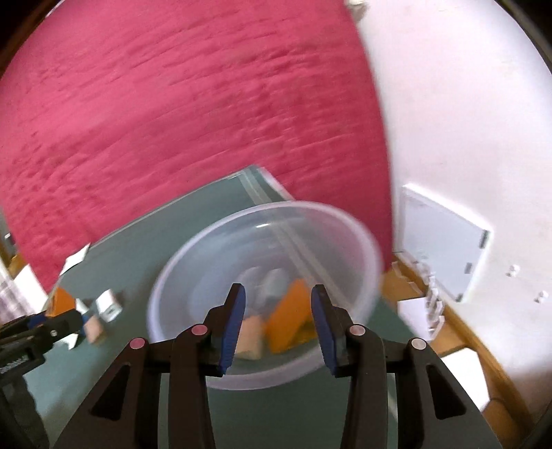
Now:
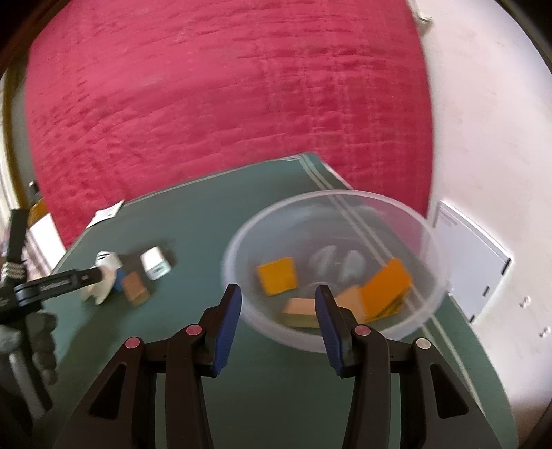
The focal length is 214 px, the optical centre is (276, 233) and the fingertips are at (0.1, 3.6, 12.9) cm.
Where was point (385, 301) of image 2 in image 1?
[291, 331]
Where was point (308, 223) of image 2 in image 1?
[235, 245]
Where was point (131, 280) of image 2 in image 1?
[92, 324]
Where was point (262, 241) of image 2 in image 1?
[189, 272]
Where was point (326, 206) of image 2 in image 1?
[255, 223]
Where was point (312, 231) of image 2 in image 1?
[239, 253]
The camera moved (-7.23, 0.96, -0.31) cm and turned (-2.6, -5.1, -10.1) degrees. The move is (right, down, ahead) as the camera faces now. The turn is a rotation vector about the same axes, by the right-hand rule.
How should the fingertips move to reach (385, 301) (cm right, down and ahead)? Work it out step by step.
Same point in image 1: (291, 331)
Lens distortion: too large to triangulate
Depth ≈ 15.1 cm
Right of the camera ≈ 8.9 cm
Down from the camera ≈ 5.5 cm
From the fingertips = (right, down, depth) - fingertips = (8.9, 5.5, 15.1) - (0.1, 3.6, 12.9) = (8.8, 1.9, 2.2) cm
Would the fingertips close on that exact spot? no
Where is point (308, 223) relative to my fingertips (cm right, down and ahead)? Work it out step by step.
Same point in image 1: (235, 245)
Lens distortion: small
Corrected for the turn = (235, 245) rotated by (2.6, 5.1, 10.1) degrees = (254, 230)
Shift in x = 254 - 308 = -54 px
Pixels from centre = 254 - 276 = -22 px
Depth = (focal length × move right - pixels from centre × move ahead) / shift = (214 × (-7.23) - (-22) × (-0.31)) / (-54) = (-1547.22 - 6.82) / (-54) = -1554.04 / (-54) = 28.8 cm
Right of the camera = (x - centre x) × depth / focal length = (308 - 276) × 28.8 / 214 = 4.3 cm
Down from the camera = (y - centre y) × depth / focal length = (223 - 233) × 28.8 / 214 = -1.3 cm
From the fingertips = (right, down, depth) - fingertips = (4.3, -1.3, 28.8) - (0.1, 3.6, 12.9) = (4.2, -4.9, 15.9) cm
Would the fingertips close on that exact spot? no
